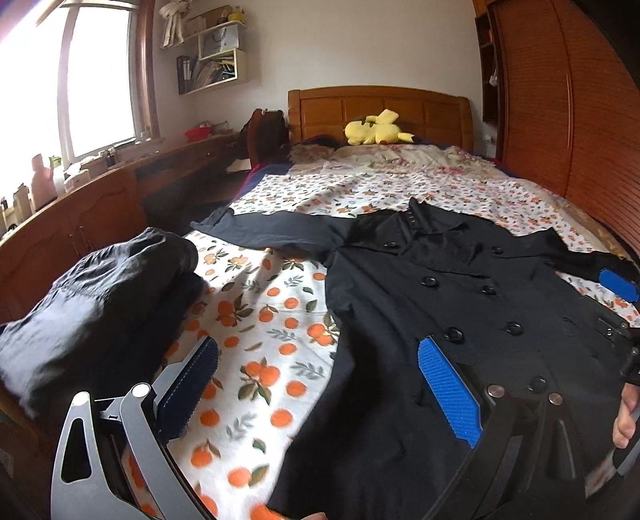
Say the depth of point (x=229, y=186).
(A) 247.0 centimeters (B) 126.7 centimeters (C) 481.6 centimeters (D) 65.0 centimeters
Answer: (B) 126.7 centimeters
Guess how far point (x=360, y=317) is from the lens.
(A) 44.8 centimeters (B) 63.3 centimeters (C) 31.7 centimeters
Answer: (C) 31.7 centimeters
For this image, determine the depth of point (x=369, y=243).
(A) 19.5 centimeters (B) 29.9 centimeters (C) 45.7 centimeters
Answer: (C) 45.7 centimeters
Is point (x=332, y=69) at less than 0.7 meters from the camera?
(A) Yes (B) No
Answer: (B) No
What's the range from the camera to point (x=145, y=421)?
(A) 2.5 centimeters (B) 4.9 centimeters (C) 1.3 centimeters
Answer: (B) 4.9 centimeters
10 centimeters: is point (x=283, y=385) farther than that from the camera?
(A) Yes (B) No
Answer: (A) Yes
